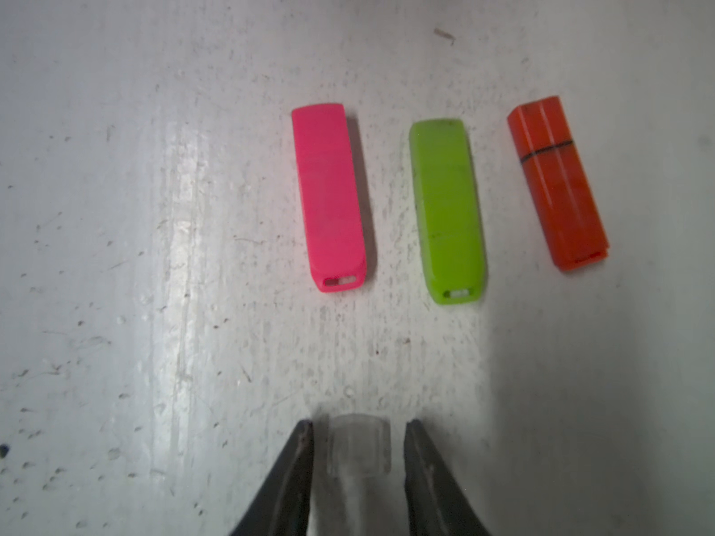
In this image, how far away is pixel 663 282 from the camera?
10.8cm

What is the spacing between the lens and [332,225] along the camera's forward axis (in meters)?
0.095

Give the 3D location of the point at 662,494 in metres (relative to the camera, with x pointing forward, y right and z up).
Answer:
(0.102, 0.104, -0.072)

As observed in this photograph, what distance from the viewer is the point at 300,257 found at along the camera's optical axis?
0.103m

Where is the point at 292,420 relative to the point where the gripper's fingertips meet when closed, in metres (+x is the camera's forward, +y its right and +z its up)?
(0.003, -0.022, 0.003)

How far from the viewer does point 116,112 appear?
104 mm

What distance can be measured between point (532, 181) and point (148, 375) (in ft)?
0.467

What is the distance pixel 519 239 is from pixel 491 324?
30mm

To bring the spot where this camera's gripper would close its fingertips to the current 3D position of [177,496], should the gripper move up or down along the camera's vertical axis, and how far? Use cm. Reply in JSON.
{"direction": "down", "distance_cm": 1.7}

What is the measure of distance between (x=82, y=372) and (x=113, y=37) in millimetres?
107

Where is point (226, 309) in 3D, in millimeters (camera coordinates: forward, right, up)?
(101, -43, -13)

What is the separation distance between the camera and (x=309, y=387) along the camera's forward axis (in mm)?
100

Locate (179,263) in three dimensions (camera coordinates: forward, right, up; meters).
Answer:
(0.101, -0.060, 0.002)

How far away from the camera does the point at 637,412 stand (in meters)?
0.104

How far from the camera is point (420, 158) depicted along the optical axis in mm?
99

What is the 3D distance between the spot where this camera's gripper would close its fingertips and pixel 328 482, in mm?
18

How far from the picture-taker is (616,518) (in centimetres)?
10.1

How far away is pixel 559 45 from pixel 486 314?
0.326 ft

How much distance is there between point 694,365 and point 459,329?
86 millimetres

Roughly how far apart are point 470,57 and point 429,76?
17mm

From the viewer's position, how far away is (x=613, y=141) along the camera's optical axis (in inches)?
4.37

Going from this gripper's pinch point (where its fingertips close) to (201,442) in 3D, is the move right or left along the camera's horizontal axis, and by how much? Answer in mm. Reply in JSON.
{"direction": "left", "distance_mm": 51}
